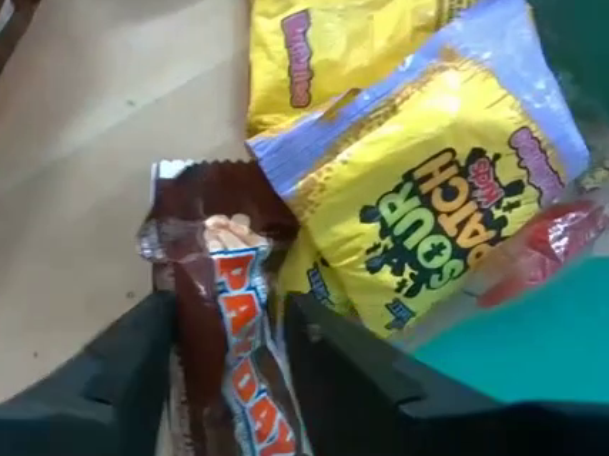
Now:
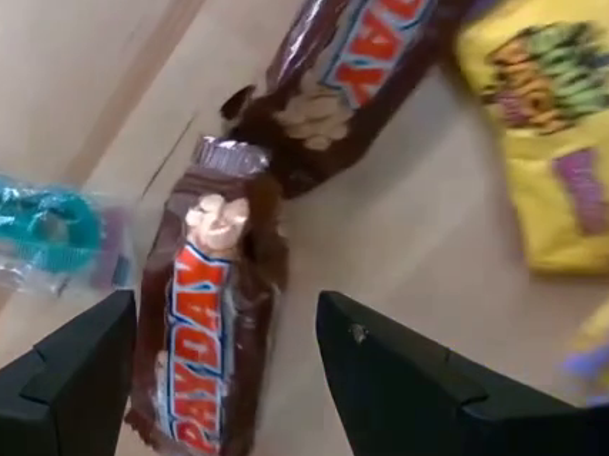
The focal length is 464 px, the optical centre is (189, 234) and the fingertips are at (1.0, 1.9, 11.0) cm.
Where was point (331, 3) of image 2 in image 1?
out of view
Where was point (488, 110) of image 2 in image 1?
out of view
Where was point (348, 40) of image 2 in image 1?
out of view
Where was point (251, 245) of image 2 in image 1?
out of view
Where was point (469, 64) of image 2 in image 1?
out of view
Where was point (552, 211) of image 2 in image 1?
[273, 65]
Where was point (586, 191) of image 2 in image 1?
[300, 51]
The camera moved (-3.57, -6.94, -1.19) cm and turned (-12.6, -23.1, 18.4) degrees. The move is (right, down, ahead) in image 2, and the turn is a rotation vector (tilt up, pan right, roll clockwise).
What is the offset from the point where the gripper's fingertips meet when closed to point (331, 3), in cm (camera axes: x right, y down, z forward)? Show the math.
In image 1: out of view, so can't triangulate
Depth ≈ 9.1 cm
Right of the camera = (x − centre x) × depth ÷ focal length = (331 − 189) × 9.1 ÷ 464 = 2.8 cm
Down from the camera = (y − centre y) × depth ÷ focal length = (3 − 234) × 9.1 ÷ 464 = -4.5 cm
Offset = (right, down, depth) − fingertips = (2.8, -4.5, 9.1) − (1.0, 1.9, 11.0) = (1.8, -6.4, -1.9) cm
Would the fingertips close on that exact spot? no
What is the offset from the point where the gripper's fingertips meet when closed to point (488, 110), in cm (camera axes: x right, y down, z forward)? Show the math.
In image 1: out of view, so can't triangulate
Depth ≈ 10.1 cm
Right of the camera = (x − centre x) × depth ÷ focal length = (488 − 189) × 10.1 ÷ 464 = 6.5 cm
Down from the camera = (y − centre y) × depth ÷ focal length = (110 − 234) × 10.1 ÷ 464 = -2.7 cm
Offset = (right, down, depth) − fingertips = (6.5, -2.7, 10.1) − (1.0, 1.9, 11.0) = (5.5, -4.6, -0.9) cm
Would the fingertips close on that exact spot? no
